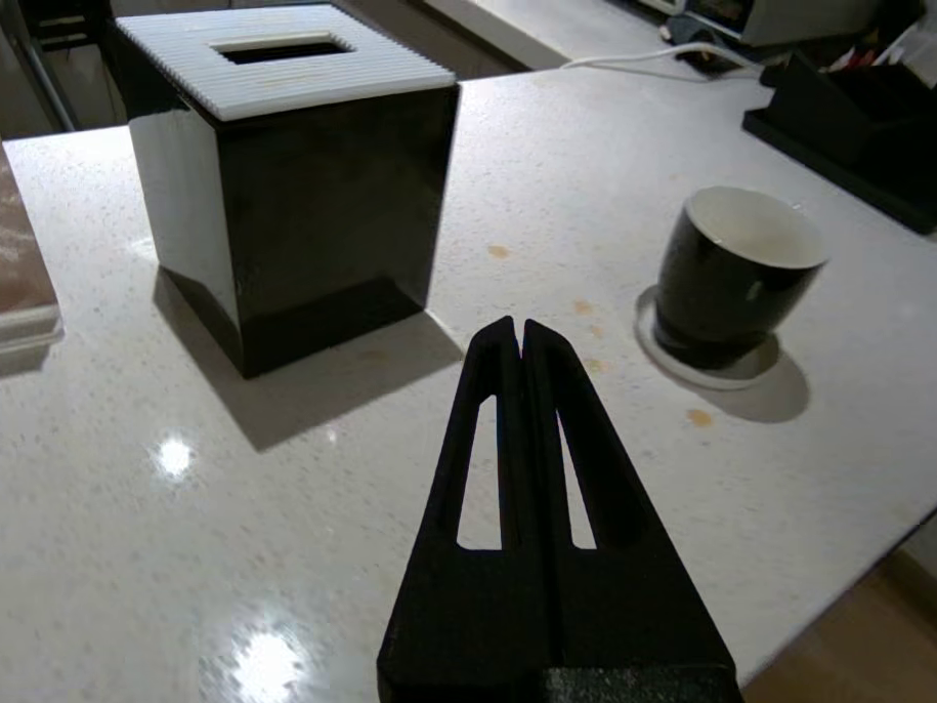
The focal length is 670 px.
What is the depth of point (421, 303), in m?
0.440
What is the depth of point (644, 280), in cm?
52.0
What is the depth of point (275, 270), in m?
0.334
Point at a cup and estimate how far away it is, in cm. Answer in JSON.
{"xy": [733, 273], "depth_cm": 38.7}
